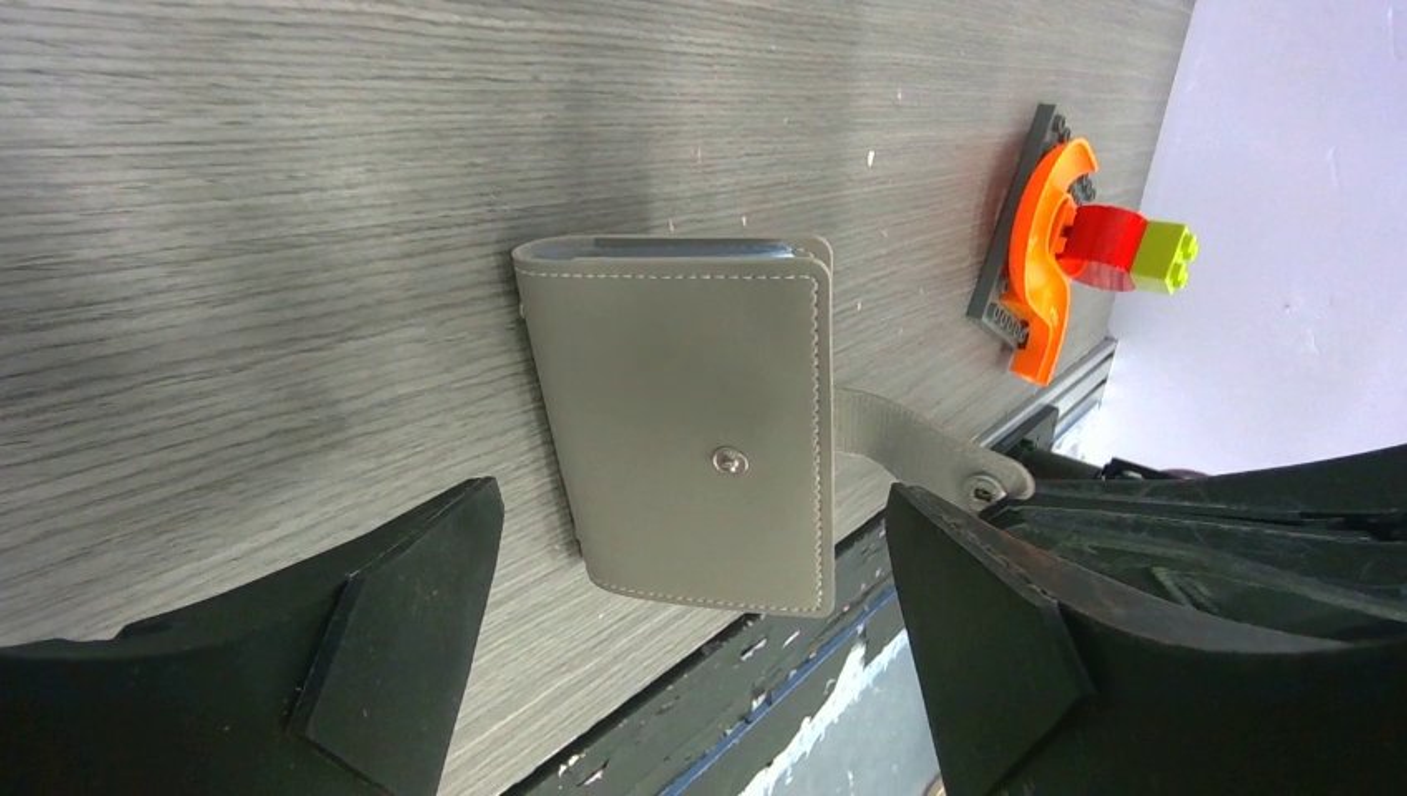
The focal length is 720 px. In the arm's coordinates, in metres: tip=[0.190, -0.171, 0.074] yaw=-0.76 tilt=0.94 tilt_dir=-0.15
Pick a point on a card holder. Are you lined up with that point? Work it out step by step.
Card holder: at (676, 324)
Where the gripper would land if lowered vertically: (508, 407)
Gap right in the picture ≈ 0.016 m
Gap up in the picture ≈ 0.028 m
Picture right, in the arm's axes = (cos(yaw), sin(yaw)) = (cos(-0.76), sin(-0.76)) = (0.725, -0.689)
Picture up, in the arm's axes = (-sin(yaw), cos(yaw)) = (0.689, 0.725)
Move = gap right · picture right + gap up · picture up = 0.016 · (0.725, -0.689) + 0.028 · (0.689, 0.725) = (0.031, 0.009) m
Target = tip + move = (0.190, -0.171) + (0.031, 0.009) = (0.221, -0.162) m
Distance to move = √(0.031² + 0.009²) = 0.032 m
Lined up (within 0.02 m)? 0.032 ≥ 0.02, so no
